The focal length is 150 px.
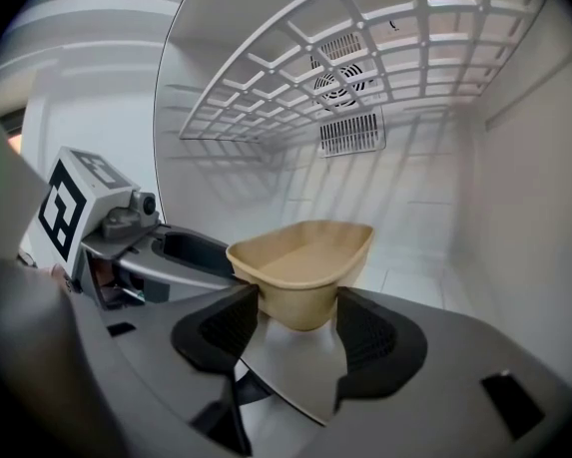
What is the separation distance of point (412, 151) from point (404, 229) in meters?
0.103

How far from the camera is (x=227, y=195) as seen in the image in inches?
9.92

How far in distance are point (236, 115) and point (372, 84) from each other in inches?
9.17

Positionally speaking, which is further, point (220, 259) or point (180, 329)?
point (220, 259)

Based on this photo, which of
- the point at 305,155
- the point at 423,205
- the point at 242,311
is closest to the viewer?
the point at 242,311

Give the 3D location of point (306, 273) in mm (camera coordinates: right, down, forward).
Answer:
(20, 43, 141)

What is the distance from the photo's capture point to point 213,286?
0.309ft

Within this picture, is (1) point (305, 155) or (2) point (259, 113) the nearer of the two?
(2) point (259, 113)

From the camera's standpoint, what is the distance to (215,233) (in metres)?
0.247

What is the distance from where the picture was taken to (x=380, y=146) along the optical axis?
0.157 metres

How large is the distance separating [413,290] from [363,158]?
210 mm

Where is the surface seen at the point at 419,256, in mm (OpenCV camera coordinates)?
(180, 42, 159)

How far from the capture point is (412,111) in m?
0.114

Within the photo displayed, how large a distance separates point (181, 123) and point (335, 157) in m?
0.245

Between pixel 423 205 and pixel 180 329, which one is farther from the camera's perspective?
pixel 423 205

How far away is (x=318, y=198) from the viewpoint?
0.809 ft

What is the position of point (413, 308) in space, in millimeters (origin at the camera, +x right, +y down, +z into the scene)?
(56, 37, 50)

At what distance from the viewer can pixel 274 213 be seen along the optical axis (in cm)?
32.9

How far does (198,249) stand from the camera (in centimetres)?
15.9

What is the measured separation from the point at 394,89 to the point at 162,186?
1.006 ft

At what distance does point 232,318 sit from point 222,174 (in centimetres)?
23.3

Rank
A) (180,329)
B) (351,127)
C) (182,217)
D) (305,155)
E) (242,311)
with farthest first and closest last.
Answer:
(305,155)
(182,217)
(351,127)
(242,311)
(180,329)

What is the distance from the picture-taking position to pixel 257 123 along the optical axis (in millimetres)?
181
